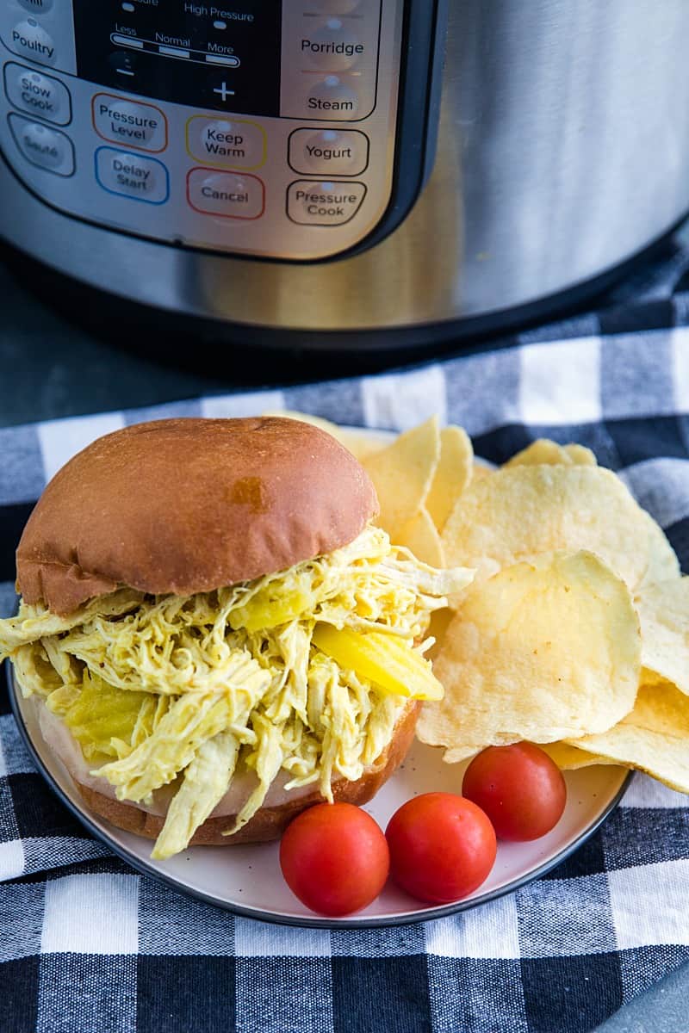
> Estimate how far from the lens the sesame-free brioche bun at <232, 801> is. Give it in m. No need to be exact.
approx. 0.48 m
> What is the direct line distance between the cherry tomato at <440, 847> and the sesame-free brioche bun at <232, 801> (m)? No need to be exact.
approx. 0.06 m
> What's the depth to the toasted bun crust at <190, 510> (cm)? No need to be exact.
approx. 48 cm
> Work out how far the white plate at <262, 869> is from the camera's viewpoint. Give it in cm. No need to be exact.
approx. 50 cm
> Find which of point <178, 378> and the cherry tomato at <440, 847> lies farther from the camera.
point <178, 378>
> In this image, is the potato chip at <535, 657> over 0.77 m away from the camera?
no
